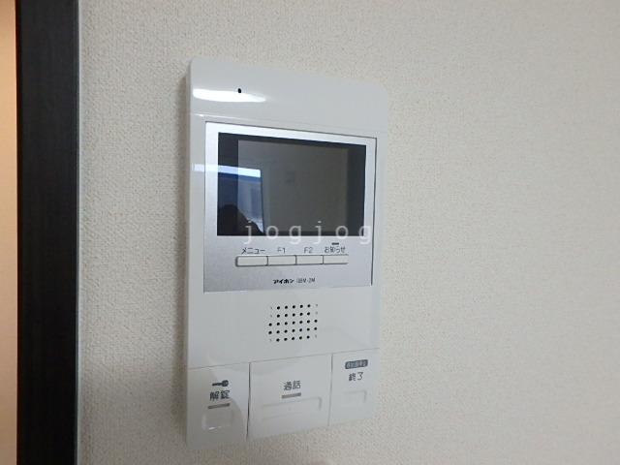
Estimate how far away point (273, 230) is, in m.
0.264
